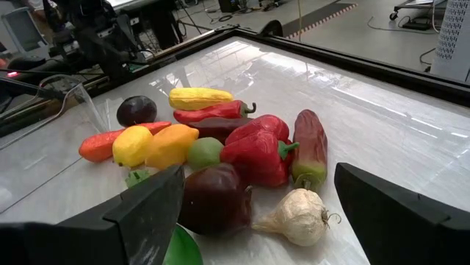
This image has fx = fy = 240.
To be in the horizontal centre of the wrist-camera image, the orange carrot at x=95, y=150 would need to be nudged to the right.
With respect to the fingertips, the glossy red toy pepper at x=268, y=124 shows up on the right side of the frame.
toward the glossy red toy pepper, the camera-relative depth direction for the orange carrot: closer
